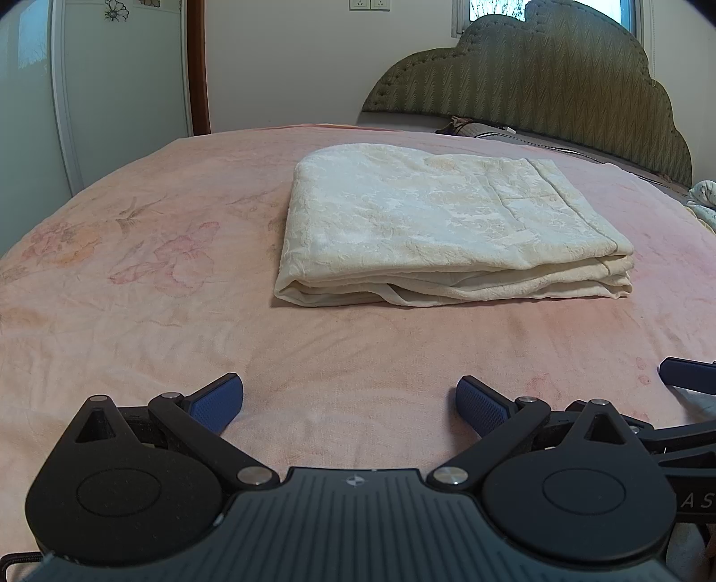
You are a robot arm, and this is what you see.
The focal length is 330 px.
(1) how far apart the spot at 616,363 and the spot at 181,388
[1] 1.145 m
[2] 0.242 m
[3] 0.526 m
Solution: 2
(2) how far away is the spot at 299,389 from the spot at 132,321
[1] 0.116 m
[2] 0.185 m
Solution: 1
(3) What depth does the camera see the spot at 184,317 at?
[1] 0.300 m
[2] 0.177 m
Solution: 2
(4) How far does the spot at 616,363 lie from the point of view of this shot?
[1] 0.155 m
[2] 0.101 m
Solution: 1
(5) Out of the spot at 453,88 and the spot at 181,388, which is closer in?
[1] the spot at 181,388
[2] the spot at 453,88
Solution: 1
